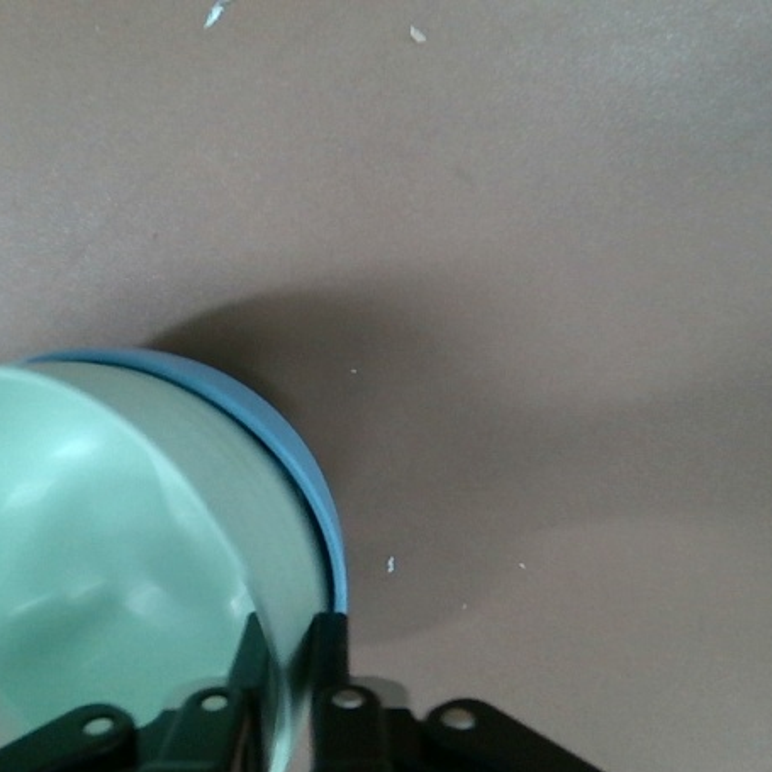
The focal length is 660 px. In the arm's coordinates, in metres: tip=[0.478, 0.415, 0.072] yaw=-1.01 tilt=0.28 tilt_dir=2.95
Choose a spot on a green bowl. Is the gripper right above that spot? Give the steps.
Green bowl: at (67, 543)
Spot straight below the gripper: (345, 518)
Offset right in the picture ≈ -0.078 m
Offset up in the picture ≈ 0.008 m, ignoring height (the point only appears below the landing spot because of the viewpoint)
Picture right, in the arm's axes = (cos(yaw), sin(yaw)) = (cos(-1.01), sin(-1.01)) = (0.532, -0.847)
Picture up, in the arm's axes = (-sin(yaw), cos(yaw)) = (0.847, 0.532)
Move = offset right * picture right + offset up * picture up = -0.078 * (0.532, -0.847) + 0.008 * (0.847, 0.532) = (-0.035, 0.070) m
New position = tip + move = (0.478, 0.415) + (-0.035, 0.070) = (0.443, 0.485) m
Length of the move = sqrt((-0.035)^2 + 0.070^2) = 0.078 m
Lined up (within 0.02 m)? 0.078 >= 0.02, so no
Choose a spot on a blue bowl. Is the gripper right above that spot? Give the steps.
Blue bowl: at (301, 469)
Spot straight below the gripper: (345, 518)
Offset right in the picture ≈ 0.000 m
Offset up in the picture ≈ 0.043 m
Picture right, in the arm's axes = (cos(yaw), sin(yaw)) = (cos(-1.01), sin(-1.01)) = (0.532, -0.847)
Picture up, in the arm's axes = (-sin(yaw), cos(yaw)) = (0.847, 0.532)
Move = offset right * picture right + offset up * picture up = 0.000 * (0.532, -0.847) + 0.043 * (0.847, 0.532) = (0.036, 0.023) m
New position = tip + move = (0.478, 0.415) + (0.036, 0.023) = (0.514, 0.438) m
Length of the move = sqrt(0.036^2 + 0.023^2) = 0.043 m
Lined up (within 0.02 m)? 0.043 >= 0.02, so no
